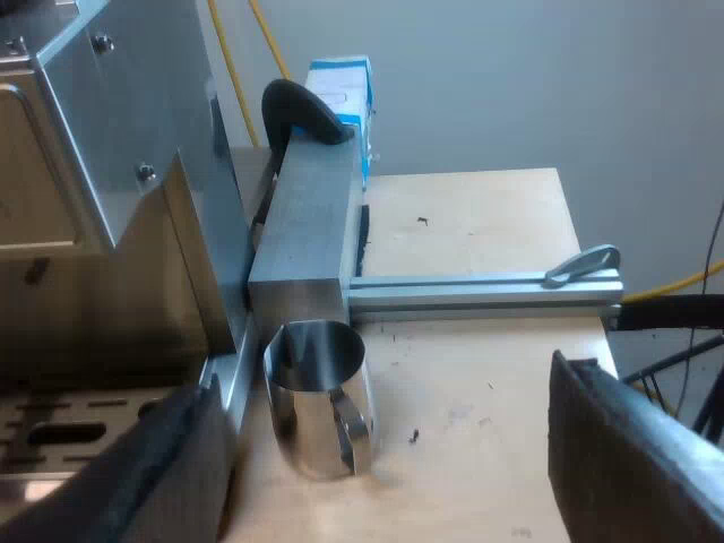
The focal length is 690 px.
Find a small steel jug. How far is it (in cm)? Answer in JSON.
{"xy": [320, 397], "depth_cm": 44.7}
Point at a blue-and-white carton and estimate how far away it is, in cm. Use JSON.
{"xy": [341, 91], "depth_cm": 87.5}
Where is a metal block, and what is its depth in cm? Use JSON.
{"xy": [307, 216], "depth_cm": 63.8}
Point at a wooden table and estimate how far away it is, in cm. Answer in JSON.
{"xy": [475, 225], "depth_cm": 74.4}
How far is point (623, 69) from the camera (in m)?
1.153
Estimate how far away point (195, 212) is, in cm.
46.3
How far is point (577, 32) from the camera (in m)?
1.124
